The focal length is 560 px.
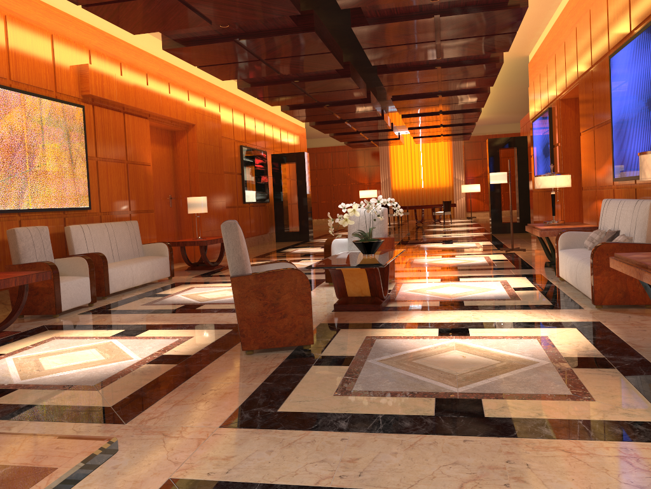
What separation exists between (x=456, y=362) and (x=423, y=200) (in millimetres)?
23244

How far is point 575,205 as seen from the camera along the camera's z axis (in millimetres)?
9822

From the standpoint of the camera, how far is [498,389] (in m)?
3.06

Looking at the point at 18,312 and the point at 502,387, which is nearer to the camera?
the point at 502,387

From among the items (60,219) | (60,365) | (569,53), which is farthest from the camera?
(569,53)

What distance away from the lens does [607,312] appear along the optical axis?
4802mm

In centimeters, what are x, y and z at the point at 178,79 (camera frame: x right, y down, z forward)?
(-285, -276, 1091)

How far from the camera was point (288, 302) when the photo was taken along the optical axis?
4033 mm

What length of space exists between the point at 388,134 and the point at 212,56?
38.4ft

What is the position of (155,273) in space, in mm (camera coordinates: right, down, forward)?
(-2449, 741, 8114)

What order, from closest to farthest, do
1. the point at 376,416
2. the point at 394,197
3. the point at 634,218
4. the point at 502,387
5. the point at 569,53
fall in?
1. the point at 376,416
2. the point at 502,387
3. the point at 634,218
4. the point at 569,53
5. the point at 394,197

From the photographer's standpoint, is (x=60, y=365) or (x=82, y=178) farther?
(x=82, y=178)

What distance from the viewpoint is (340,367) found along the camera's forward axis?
3.64 metres

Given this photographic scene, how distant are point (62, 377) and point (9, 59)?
14.9ft

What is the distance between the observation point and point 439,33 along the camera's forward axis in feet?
25.6

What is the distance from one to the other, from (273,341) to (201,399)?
0.94 m

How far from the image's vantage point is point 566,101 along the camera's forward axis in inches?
385

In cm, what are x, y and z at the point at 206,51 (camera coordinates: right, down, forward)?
(-168, -241, 797)

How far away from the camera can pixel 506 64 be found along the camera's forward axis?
1374cm

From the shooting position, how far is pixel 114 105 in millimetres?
8700

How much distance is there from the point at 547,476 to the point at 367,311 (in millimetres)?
3336

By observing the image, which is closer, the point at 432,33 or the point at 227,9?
the point at 227,9

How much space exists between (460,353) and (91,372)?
2502 millimetres
